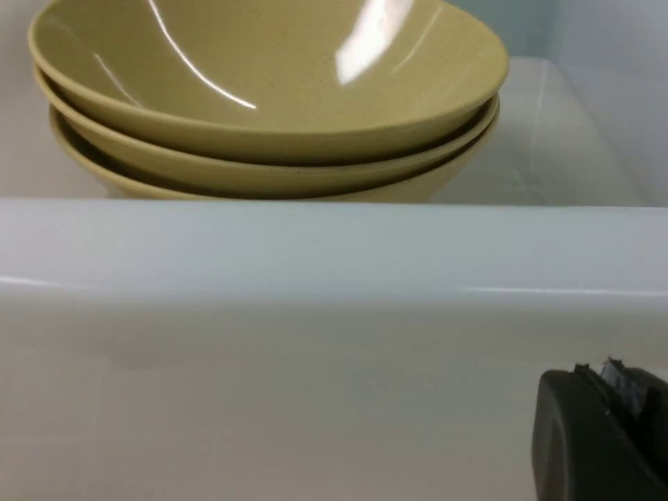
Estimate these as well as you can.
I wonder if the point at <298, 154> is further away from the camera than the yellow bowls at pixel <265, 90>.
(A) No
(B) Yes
A
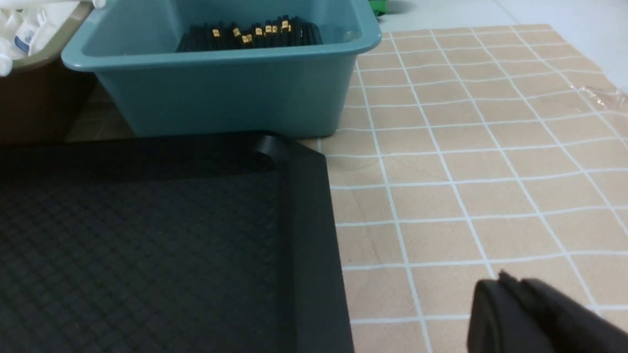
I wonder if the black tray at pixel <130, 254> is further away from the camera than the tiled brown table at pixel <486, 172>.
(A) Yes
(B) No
B
